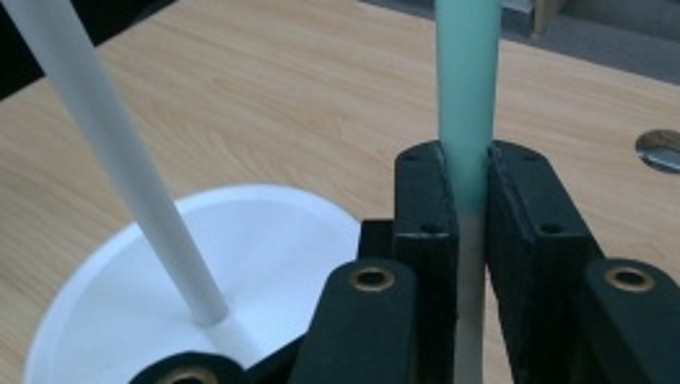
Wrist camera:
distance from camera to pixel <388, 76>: 20.0 inches
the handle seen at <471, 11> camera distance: 3.3 inches
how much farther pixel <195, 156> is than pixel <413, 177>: 15.0 inches
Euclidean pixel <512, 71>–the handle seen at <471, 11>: 17.0 inches
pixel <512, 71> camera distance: 19.1 inches
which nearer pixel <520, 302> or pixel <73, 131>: Pixel <520, 302>
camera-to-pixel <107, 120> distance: 9.1 inches
